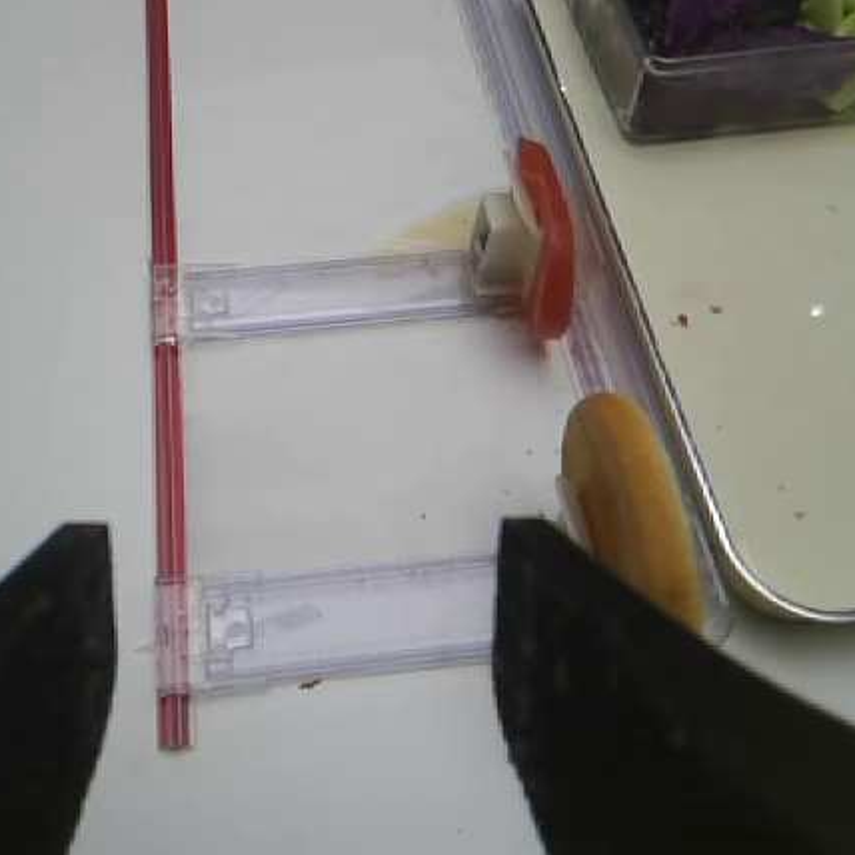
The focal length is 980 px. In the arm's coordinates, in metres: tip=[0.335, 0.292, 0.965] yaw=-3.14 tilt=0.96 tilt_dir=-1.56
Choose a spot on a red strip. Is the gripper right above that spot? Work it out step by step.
Red strip: pixel (170, 448)
Where the gripper would land: (309, 841)
Gap right in the picture ≈ -0.051 m
Gap up in the picture ≈ 0.134 m
Picture right, in the arm's axes = (cos(yaw), sin(yaw)) = (cos(-3.14), sin(-3.14)) = (-1.000, -0.002)
Picture up, in the arm's axes = (-sin(yaw), cos(yaw)) = (0.002, -1.000)
Move = gap right × picture right + gap up × picture up = -0.051 × (-1.000, -0.002) + 0.134 × (0.002, -1.000) = (0.051, -0.134) m
Goal = tip + move = (0.335, 0.292) + (0.051, -0.134) = (0.386, 0.158) m
Distance to move = √(0.051² + (-0.134)²) = 0.143 m
Lined up (within 0.02 m)? 0.143 ≥ 0.02, so no
